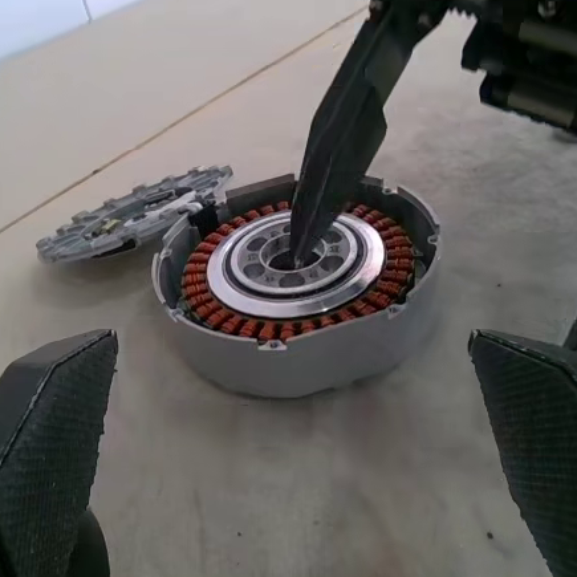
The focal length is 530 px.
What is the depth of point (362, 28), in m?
0.144
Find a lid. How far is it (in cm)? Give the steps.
Position in the image: (124, 216)
Opposite edges: (39, 258), (230, 178)
Size in the image = √((230 − 39)² + (258 − 178)²) = 207 px
Real size ≈ 8.8 cm
Distance = focal length × real size / size in the image = 530 × 8.8 / 207 = 22.5 cm
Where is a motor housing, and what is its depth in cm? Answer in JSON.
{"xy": [297, 296], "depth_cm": 15.7}
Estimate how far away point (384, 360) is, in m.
0.150
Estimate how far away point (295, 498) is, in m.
0.130
